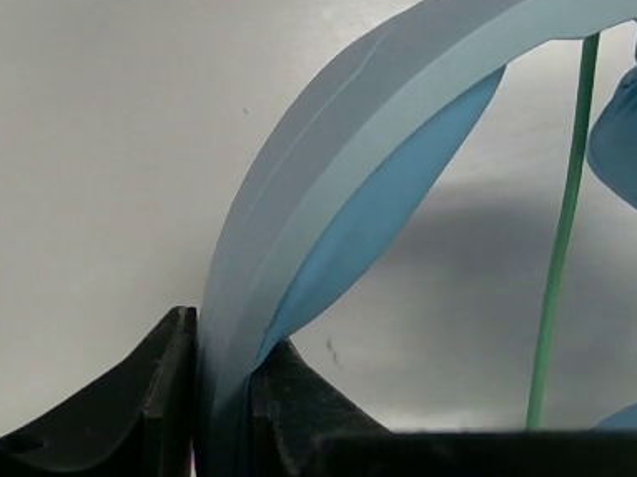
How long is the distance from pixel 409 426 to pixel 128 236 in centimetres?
14.5

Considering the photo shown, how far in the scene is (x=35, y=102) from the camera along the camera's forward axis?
0.270 meters

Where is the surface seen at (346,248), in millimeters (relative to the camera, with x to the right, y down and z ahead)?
(5, 2, 114)

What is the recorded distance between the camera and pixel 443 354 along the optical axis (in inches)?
11.01

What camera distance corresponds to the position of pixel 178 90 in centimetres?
27.2

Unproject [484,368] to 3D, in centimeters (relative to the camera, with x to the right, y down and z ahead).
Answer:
(6.9, 5.5, 28.0)

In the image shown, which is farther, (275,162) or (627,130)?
(627,130)

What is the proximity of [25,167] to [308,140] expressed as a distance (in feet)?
0.673

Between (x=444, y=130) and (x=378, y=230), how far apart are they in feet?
0.066

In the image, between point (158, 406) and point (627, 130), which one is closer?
point (158, 406)

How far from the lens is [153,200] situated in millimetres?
273

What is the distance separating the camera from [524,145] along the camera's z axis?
0.278m

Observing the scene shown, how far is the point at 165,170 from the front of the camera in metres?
0.273

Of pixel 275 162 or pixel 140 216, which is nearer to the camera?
pixel 275 162

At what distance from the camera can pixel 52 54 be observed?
0.883 ft

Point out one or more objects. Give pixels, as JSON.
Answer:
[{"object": "wide band", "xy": [376, 93]}]

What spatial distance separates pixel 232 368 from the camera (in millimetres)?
105

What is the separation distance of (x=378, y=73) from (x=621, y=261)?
0.212m
